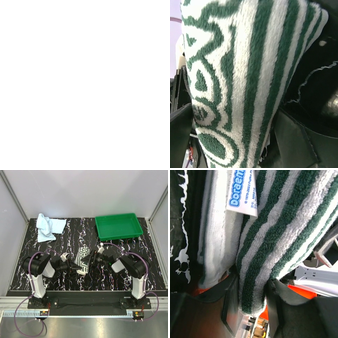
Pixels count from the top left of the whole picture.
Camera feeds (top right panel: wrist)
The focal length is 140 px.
- Lateral shift needed to align the end effector with the towel at x=243, y=84? No need to be exact.
- right by 8 mm
